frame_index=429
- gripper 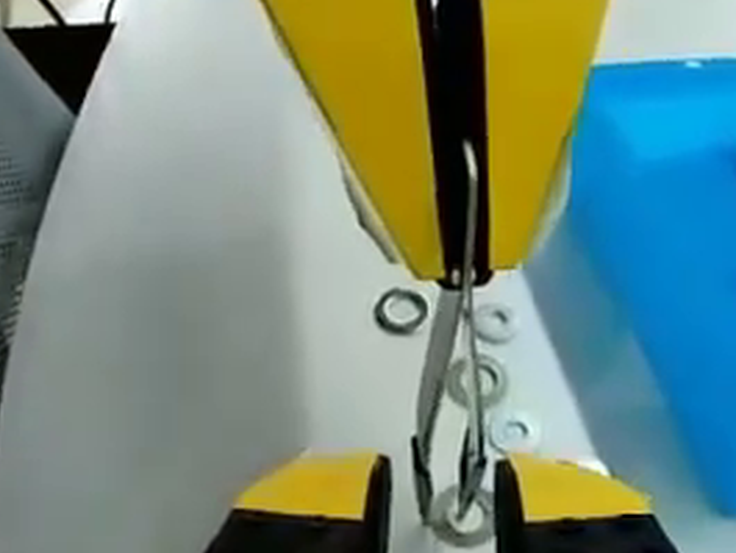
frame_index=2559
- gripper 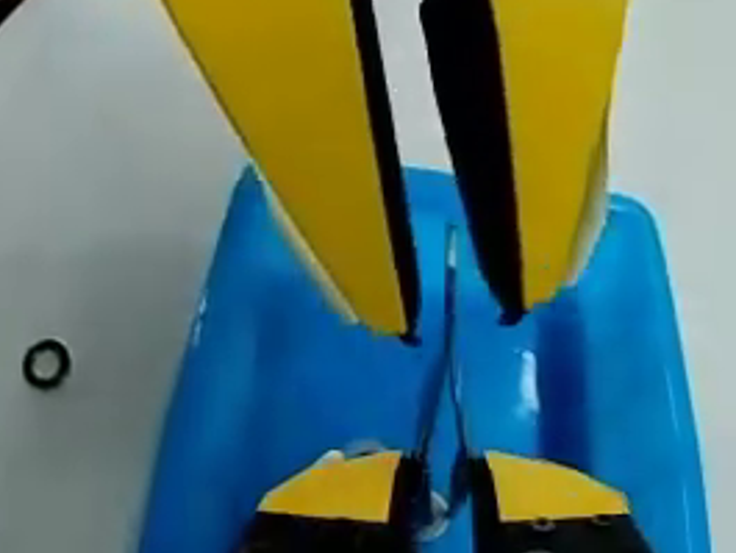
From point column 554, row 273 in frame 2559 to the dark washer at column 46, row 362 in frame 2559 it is 7.2 inches.
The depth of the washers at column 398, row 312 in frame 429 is 7.9 inches.
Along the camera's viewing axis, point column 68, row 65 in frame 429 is 30.9 inches out.
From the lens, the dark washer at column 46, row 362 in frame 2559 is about 7.2 inches away.
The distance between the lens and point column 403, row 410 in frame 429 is 7.0 inches.
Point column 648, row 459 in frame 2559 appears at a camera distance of 5.3 inches.
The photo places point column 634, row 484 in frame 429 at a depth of 6.1 inches.
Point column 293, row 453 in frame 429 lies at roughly 6.7 inches from the camera.
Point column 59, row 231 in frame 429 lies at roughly 9.2 inches from the camera.
